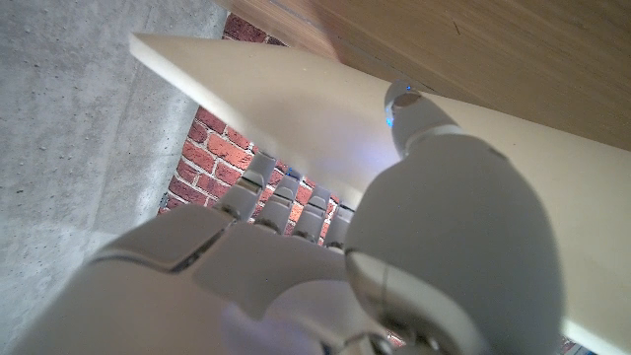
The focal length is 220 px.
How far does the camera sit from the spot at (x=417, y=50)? 32.3 cm
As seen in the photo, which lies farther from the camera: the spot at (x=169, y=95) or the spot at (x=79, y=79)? the spot at (x=169, y=95)
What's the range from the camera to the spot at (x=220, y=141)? 75.0 cm
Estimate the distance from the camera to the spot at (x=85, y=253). 68.1 cm
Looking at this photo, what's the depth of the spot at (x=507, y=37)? 21.9 cm
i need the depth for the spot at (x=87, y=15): 43.1 cm
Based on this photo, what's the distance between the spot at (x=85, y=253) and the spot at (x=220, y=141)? 51.7 cm
